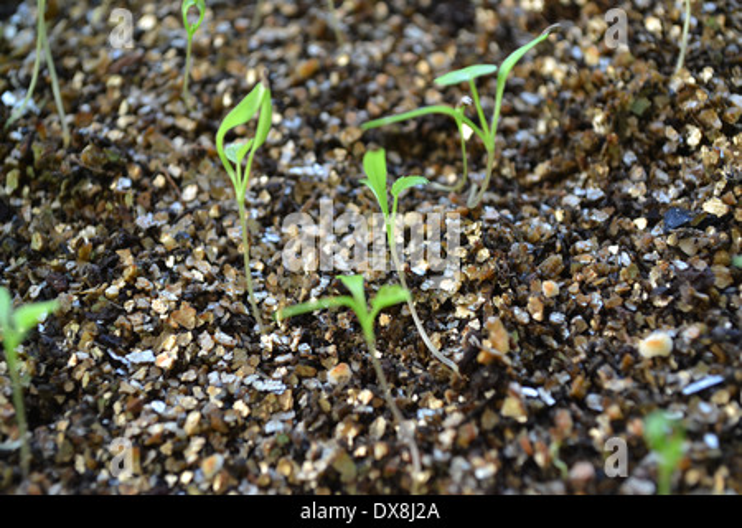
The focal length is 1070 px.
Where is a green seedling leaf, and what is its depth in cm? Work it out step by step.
Location: (238, 121)
Endpoints: (221, 162), (259, 83)
Span in pixels = √((259 − 221)² + (162 − 83)²) = 88 px
True span ≈ 1.3 cm
Distance = focal length × true span ÷ span in pixels = 1070 × 1.3 ÷ 88 = 15.8 cm
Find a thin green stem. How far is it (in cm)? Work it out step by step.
Location: (398, 416)
Endpoints: (366, 335), (417, 492)
Span in pixels = √((417 − 366)² + (492 − 335)²) = 165 px
True span ≈ 2.4 cm
Distance = focal length × true span ÷ span in pixels = 1070 × 2.4 ÷ 165 = 15.6 cm
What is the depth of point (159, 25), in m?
0.225
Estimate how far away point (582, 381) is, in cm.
16.0
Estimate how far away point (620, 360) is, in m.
0.162
